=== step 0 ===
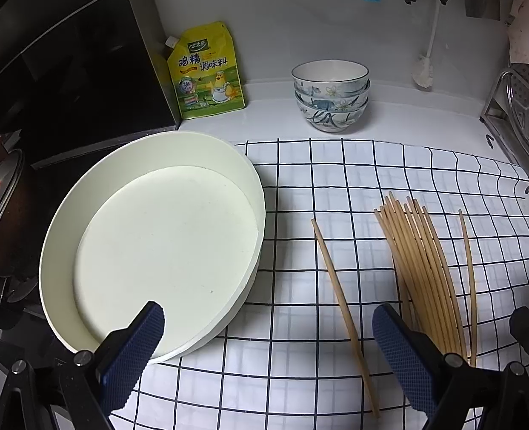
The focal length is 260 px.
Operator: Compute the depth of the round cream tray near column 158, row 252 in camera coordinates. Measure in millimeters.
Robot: Depth: 288 millimetres.
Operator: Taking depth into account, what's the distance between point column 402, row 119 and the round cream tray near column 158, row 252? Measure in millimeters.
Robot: They're about 467 millimetres apart.
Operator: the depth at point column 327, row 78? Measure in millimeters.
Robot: It's roughly 383 millimetres from the lens.
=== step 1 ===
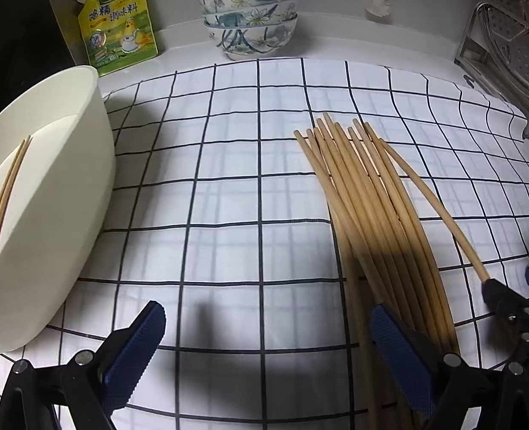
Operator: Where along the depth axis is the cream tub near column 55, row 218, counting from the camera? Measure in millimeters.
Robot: Depth: 107 millimetres.
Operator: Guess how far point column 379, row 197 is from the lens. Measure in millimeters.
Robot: Its depth is about 171 millimetres.
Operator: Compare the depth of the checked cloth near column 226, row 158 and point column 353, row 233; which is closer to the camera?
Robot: Point column 353, row 233 is closest.
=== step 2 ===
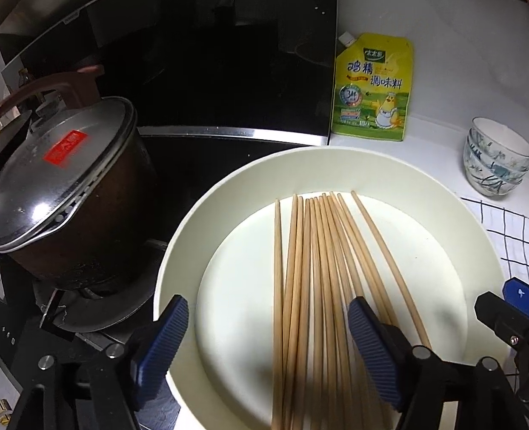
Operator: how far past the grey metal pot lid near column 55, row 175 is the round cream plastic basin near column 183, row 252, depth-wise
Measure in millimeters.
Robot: 70 millimetres farther.
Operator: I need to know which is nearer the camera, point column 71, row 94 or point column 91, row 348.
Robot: Should be point column 71, row 94.
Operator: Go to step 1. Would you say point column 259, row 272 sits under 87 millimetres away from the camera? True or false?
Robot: False.
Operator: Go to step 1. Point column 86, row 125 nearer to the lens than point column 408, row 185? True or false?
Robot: True.
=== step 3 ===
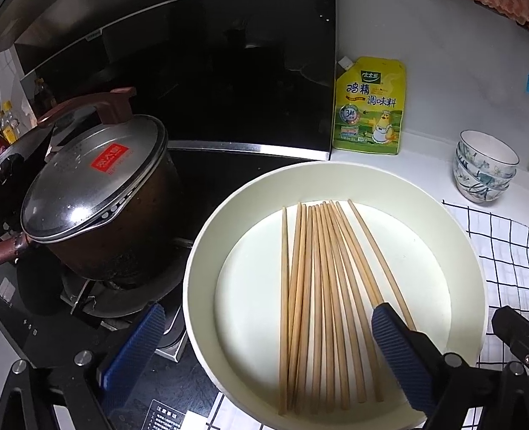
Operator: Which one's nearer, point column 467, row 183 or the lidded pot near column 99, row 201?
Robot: The lidded pot near column 99, row 201 is nearer the lens.
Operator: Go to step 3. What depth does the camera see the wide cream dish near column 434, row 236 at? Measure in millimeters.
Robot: Close to 264 millimetres.
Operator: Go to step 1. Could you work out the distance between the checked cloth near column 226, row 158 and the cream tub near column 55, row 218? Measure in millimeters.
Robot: Approximately 130 millimetres.
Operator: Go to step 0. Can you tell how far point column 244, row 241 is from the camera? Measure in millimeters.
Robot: Approximately 284 millimetres.
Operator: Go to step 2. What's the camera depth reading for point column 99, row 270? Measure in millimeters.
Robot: Estimated at 187 millimetres.
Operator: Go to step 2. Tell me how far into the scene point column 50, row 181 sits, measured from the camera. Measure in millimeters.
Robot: Estimated at 134 millimetres.
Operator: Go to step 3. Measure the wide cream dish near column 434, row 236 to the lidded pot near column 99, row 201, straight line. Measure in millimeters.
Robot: The distance is about 348 millimetres.
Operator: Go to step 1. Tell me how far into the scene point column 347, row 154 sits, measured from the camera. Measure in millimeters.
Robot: I'd say 193 millimetres.
